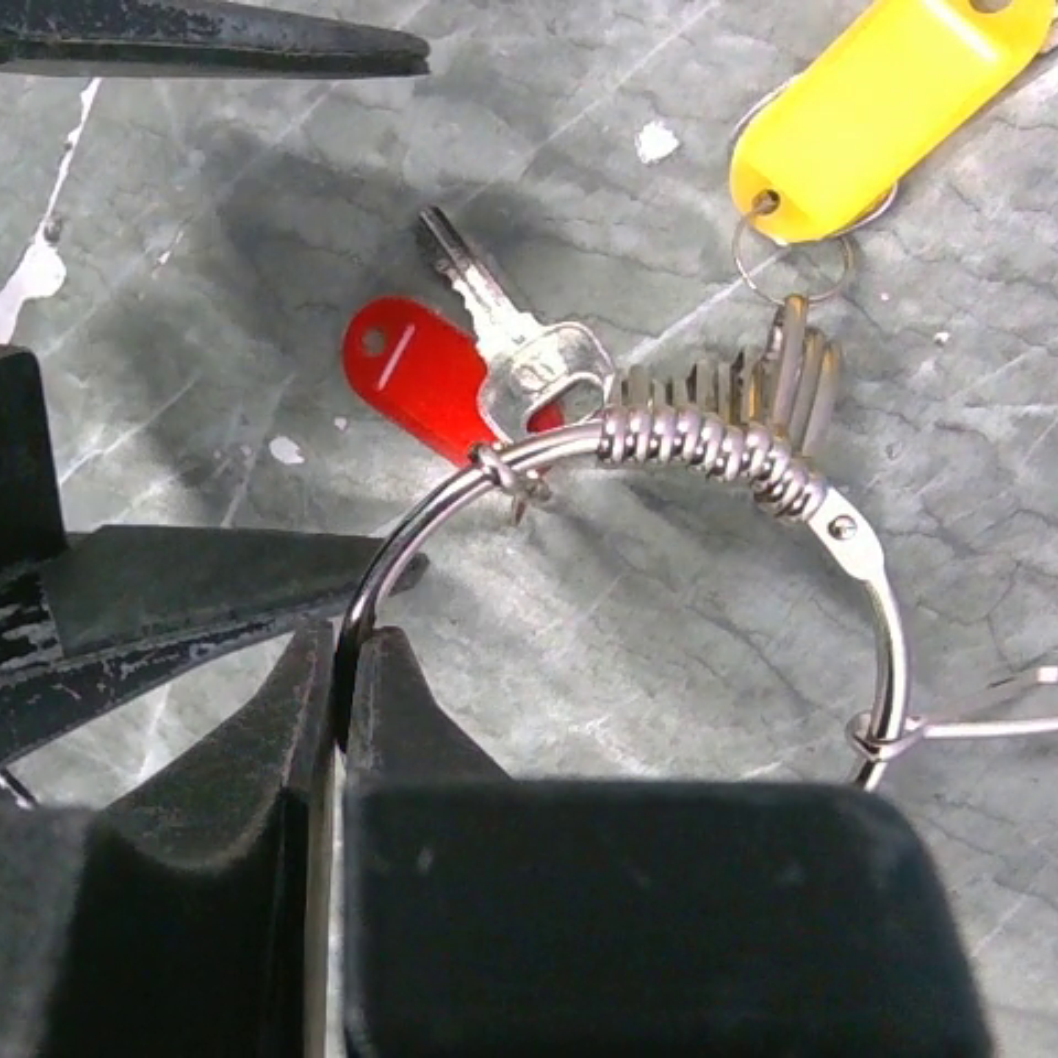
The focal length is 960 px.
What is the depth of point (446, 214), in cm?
18.0
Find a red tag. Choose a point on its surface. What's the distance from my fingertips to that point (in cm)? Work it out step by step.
Where the fingertips would meet: pixel (359, 645), depth: about 14.9 cm
Red tag: pixel (408, 353), depth: about 18.6 cm
Forward = object depth - fingertip depth = 18.6 - 14.9 = 3.7 cm
Right of the fingertips: about 0.8 cm
Down from the fingertips: about -5.2 cm
Distance = sqrt(forward^2 + right^2 + down^2) = sqrt(3.7^2 + 0.8^2 + (-5.2)^2) = 6.4 cm
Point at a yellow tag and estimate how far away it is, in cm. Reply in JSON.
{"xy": [926, 56], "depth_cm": 13.3}
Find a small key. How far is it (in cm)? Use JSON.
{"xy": [545, 358], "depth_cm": 17.3}
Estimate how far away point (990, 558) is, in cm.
14.9
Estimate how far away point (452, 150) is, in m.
0.177
